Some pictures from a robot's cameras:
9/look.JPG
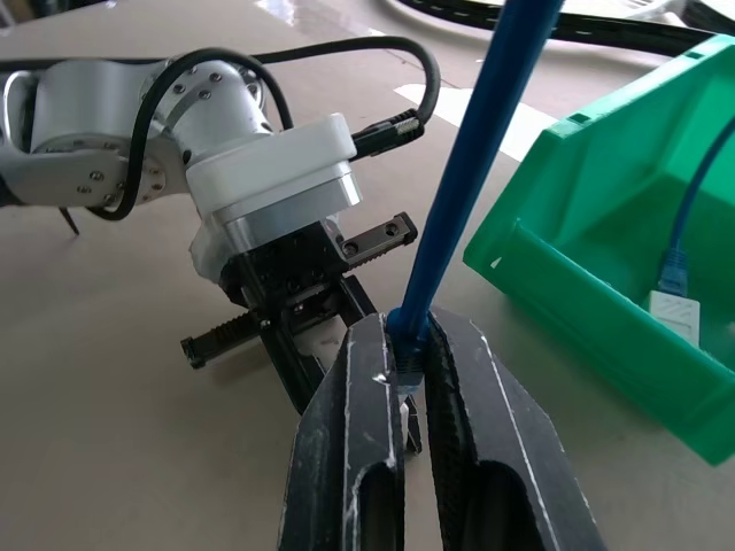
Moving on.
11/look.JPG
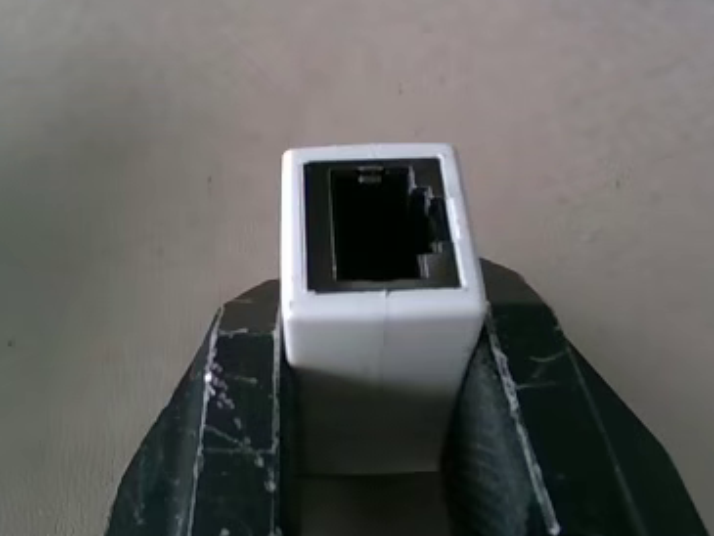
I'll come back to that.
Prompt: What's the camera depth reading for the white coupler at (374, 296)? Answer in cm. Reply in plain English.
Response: 7.1 cm.

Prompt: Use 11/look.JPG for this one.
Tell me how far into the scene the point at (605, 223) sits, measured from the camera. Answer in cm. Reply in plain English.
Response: The point at (605, 223) sits about 11.9 cm away.

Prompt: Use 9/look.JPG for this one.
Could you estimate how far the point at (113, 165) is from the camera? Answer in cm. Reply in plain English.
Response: Roughly 20.8 cm.

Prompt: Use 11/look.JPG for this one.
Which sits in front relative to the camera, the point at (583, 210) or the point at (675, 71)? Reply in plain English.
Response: It's the point at (583, 210).

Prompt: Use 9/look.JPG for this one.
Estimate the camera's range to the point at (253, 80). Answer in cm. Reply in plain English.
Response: Somewhere near 21.3 cm.

